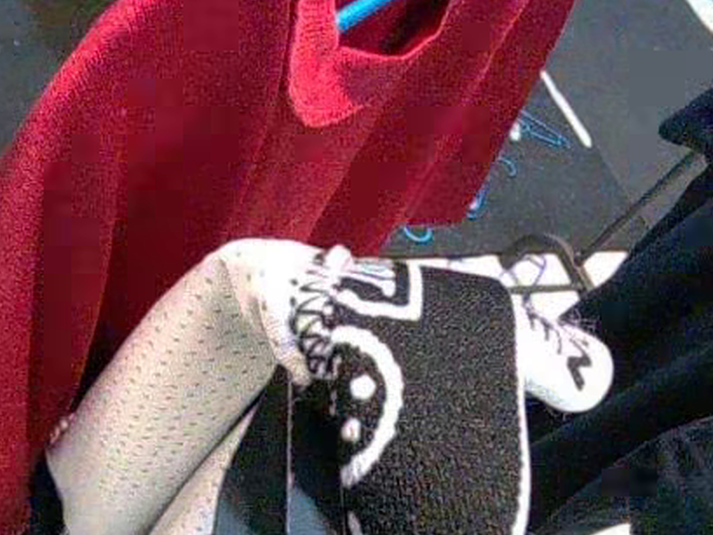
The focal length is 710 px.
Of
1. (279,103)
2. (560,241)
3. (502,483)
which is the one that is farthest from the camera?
(560,241)

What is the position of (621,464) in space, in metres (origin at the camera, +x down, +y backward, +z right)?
(0.156, -0.580, 0.209)

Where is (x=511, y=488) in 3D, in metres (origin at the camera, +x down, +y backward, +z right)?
(0.021, -0.068, 0.014)

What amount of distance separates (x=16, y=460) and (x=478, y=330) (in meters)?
0.157

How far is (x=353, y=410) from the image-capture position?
69mm

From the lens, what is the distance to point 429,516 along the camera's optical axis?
0.065 m

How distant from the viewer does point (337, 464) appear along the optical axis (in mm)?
76

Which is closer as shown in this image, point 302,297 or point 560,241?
point 302,297

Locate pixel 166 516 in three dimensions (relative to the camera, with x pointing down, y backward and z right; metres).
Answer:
(0.046, -0.128, -0.035)

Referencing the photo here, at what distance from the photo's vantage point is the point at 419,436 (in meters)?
0.068

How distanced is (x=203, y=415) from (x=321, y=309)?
0.050m

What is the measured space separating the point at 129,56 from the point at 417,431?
11.8 centimetres

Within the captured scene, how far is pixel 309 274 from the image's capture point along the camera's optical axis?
0.080 m

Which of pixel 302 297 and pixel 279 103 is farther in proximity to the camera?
pixel 279 103

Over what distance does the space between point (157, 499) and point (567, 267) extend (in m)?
1.079

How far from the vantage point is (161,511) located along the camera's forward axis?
132mm

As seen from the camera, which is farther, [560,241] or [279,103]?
[560,241]

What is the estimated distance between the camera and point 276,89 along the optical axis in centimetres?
19.9

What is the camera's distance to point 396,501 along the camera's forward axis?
65 mm

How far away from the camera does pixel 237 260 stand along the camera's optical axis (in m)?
0.088

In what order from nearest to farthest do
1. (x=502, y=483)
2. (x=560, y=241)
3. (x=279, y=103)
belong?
1. (x=502, y=483)
2. (x=279, y=103)
3. (x=560, y=241)
